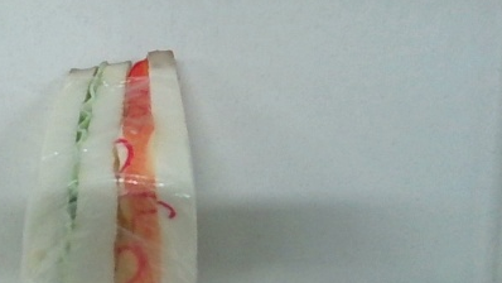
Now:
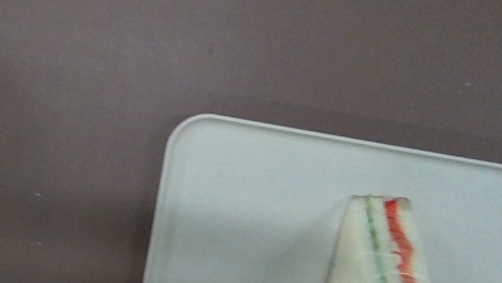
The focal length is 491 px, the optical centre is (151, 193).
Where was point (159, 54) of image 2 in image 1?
out of view
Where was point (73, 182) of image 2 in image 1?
out of view
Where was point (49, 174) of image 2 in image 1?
out of view
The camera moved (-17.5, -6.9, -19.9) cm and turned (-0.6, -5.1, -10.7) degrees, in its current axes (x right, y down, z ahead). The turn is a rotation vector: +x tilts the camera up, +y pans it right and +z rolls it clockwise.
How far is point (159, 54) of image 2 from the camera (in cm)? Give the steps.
In image 1: out of view, so can't triangulate
Estimated depth ≈ 40.2 cm
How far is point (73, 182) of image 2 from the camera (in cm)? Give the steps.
In image 1: out of view, so can't triangulate
Estimated depth ≈ 41.7 cm
